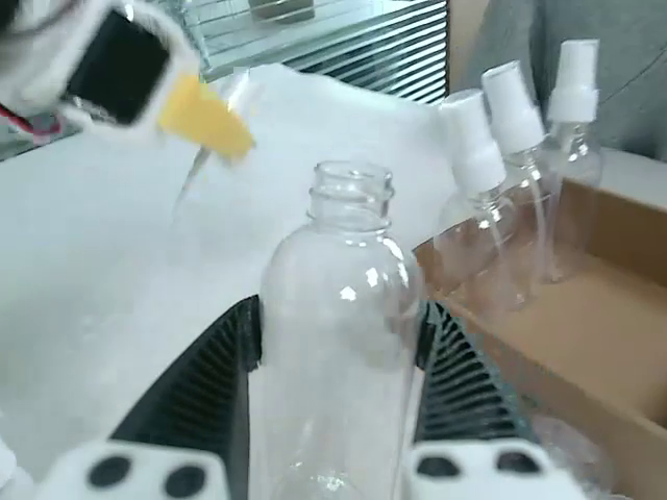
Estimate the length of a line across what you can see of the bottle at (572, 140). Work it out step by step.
Real size ≈ 14.8 cm
Edge pixels: (570, 41), (576, 272)
Size in the image = √((576 − 570)² + (272 − 41)²) = 231 px
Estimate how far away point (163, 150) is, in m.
0.542
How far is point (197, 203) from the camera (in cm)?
44.2
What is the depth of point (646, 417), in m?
0.236
